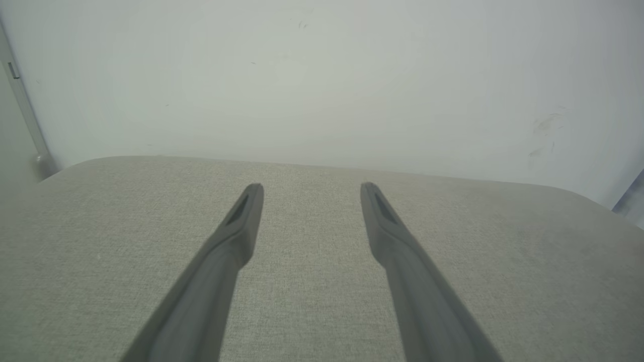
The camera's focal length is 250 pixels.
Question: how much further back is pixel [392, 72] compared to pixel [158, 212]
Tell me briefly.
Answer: Around 30.3 cm deeper.

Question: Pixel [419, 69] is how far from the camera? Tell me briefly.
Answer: Maybe 61.1 cm.

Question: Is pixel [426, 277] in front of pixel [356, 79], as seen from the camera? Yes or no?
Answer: Yes

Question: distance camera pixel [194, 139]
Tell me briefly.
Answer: Roughly 65.2 cm.

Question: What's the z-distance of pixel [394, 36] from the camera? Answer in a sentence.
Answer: That's 57.3 cm.

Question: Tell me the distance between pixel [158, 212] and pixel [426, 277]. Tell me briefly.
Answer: Roughly 33.7 cm.

